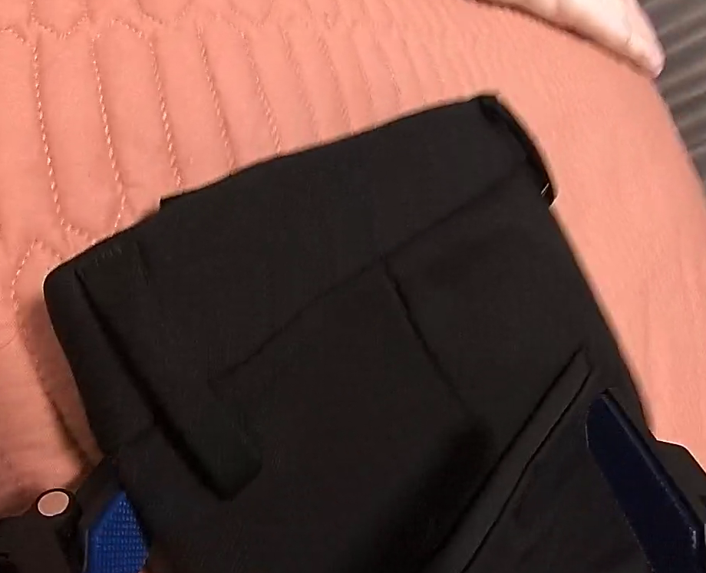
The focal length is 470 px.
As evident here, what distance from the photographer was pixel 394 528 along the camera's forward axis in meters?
0.13

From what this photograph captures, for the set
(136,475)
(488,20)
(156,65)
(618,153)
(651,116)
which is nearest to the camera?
(136,475)

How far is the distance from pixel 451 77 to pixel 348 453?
19.9 centimetres

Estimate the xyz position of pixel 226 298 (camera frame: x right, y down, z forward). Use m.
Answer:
(-0.034, 0.003, 0.124)

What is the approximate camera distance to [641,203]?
423 mm

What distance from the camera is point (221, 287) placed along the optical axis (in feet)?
0.40

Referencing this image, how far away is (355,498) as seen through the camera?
0.429ft

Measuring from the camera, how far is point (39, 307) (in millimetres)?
96

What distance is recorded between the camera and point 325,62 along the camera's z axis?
0.581 ft

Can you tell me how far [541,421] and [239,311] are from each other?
13.2cm

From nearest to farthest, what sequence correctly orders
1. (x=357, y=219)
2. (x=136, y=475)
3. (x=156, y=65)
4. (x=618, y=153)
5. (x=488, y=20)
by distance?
1. (x=136, y=475)
2. (x=156, y=65)
3. (x=357, y=219)
4. (x=488, y=20)
5. (x=618, y=153)

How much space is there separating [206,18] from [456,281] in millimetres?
136

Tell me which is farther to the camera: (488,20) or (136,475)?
(488,20)

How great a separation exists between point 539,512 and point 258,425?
123 mm

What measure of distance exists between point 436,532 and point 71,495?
113mm

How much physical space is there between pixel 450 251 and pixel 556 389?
0.08 metres

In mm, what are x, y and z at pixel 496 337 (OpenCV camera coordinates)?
(57, 21, 184)

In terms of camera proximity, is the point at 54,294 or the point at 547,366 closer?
the point at 54,294

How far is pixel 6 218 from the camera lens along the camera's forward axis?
9.4cm

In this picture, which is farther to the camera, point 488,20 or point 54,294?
point 488,20

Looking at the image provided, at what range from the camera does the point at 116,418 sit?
0.316 ft

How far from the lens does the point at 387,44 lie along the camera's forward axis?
0.21m

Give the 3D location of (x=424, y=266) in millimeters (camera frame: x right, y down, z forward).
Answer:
(26, -7, 171)
